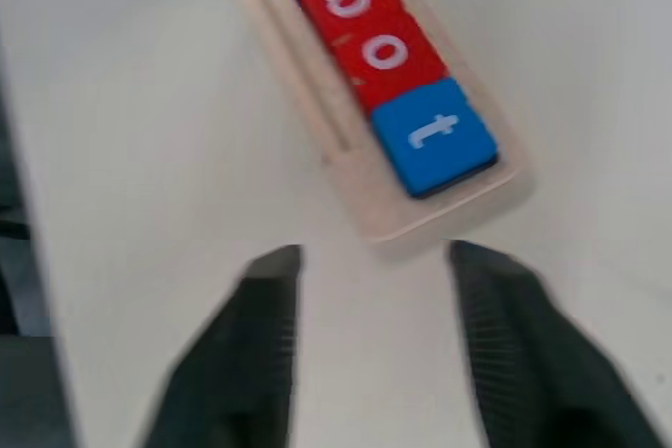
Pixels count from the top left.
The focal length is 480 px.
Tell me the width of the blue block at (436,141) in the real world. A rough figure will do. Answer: My estimate is 3 cm.
